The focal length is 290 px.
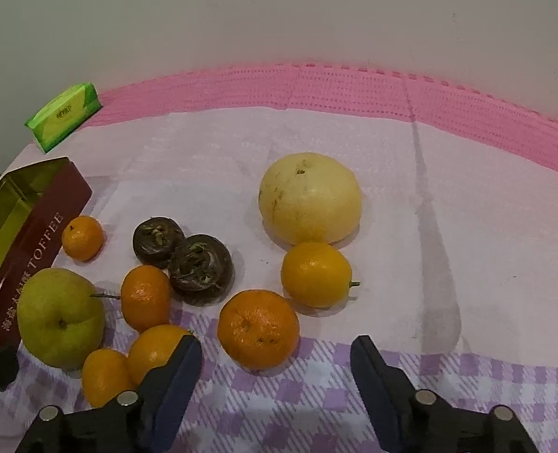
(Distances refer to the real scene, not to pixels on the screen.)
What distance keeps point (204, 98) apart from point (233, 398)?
14.06 inches

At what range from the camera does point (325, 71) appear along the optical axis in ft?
1.24

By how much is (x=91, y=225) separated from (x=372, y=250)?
20.7 cm

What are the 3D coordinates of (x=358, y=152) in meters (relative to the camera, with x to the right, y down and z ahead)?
(0.072, -0.069, 0.252)

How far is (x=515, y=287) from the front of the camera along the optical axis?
0.510 feet

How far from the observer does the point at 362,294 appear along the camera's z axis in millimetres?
166

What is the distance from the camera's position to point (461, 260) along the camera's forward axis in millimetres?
174

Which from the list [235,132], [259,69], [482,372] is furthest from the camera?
[259,69]

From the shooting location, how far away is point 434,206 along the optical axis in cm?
20.6

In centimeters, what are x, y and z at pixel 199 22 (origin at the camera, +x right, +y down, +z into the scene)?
(-12.3, -33.7, 37.2)

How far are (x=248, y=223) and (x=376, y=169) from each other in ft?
0.39

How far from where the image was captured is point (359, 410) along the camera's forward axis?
4.85 inches

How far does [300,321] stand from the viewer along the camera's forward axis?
0.521ft

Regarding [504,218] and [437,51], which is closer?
[504,218]

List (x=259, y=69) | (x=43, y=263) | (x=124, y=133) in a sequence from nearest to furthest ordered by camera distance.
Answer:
(x=43, y=263) → (x=124, y=133) → (x=259, y=69)

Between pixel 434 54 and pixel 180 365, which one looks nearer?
pixel 180 365

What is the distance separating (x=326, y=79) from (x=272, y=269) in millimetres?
305

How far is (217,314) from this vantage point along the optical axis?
0.16m

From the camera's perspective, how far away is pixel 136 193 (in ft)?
0.81

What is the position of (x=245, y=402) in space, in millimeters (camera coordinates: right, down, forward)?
(-18, 92, 131)

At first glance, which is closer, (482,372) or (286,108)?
(482,372)

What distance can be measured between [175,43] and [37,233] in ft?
1.28

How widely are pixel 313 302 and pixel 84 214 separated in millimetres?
237
